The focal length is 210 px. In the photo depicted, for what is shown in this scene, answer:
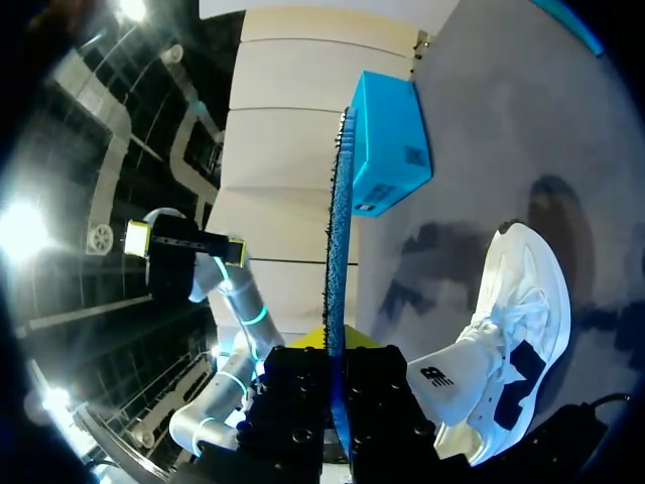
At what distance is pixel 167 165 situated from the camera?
358.8 centimetres

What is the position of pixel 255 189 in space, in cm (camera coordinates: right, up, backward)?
(-75.9, 55.4, -183.5)

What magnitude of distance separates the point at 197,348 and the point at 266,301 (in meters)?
5.86

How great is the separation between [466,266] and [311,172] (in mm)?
1791

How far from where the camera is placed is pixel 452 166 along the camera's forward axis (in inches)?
12.49

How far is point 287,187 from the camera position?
1880 mm

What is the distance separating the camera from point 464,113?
260 mm

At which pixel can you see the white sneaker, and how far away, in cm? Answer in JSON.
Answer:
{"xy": [504, 323], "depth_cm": 12.3}

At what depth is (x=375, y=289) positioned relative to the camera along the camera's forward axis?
69.5 cm

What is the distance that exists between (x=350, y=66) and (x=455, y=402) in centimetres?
220.9

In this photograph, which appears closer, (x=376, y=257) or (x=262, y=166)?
(x=376, y=257)

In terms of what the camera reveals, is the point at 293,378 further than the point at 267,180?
No

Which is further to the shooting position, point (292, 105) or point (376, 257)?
point (292, 105)

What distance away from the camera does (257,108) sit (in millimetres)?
1605

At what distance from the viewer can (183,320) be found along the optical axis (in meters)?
4.65

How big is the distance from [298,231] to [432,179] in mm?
1433

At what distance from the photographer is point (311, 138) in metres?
1.77

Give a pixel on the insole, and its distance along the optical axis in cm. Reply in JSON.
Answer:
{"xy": [338, 232], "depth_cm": 8.2}

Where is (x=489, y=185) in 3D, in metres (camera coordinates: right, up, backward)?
(0.215, 0.089, -0.233)
